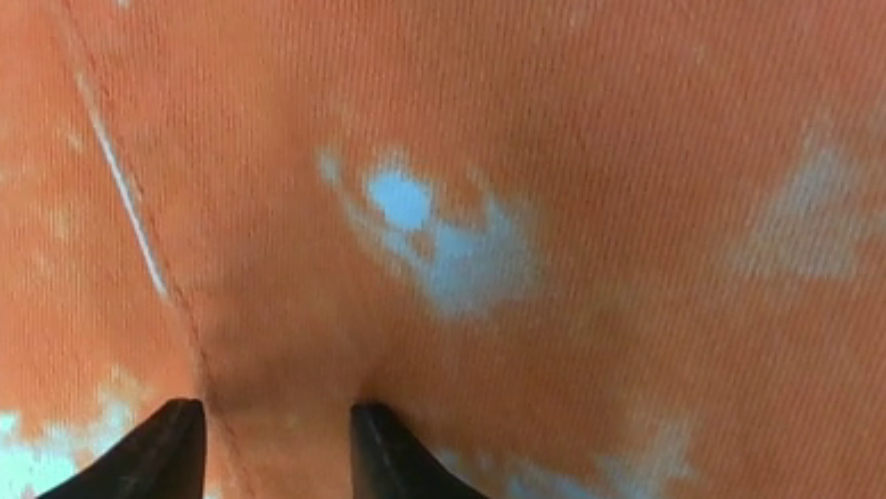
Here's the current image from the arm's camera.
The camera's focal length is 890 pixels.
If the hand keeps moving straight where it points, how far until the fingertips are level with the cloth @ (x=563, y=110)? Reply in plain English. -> 1.2 centimetres.
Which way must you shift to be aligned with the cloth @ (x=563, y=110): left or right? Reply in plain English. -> That's right.
